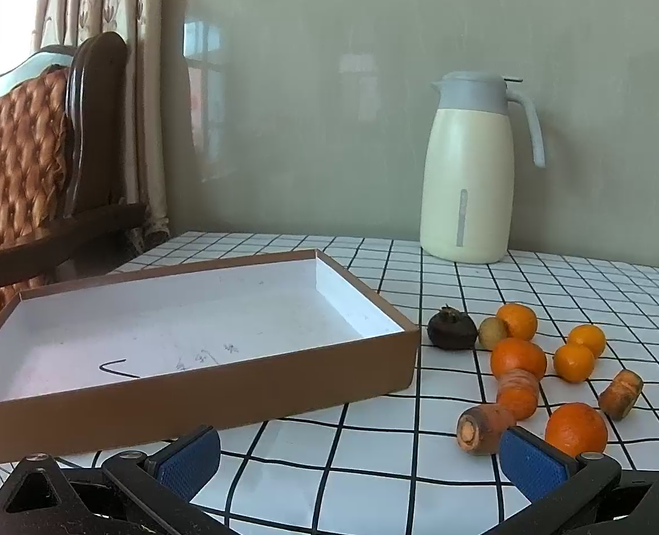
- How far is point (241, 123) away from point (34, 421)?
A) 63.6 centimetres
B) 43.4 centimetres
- A
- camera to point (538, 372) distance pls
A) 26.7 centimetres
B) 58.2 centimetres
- A
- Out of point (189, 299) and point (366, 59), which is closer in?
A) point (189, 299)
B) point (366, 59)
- A
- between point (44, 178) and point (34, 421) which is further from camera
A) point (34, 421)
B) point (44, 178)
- B
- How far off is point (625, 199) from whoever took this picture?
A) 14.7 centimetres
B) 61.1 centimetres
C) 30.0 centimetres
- B
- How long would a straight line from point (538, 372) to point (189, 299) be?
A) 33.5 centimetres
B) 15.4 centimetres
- A
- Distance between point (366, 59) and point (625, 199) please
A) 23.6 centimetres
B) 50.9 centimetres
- B
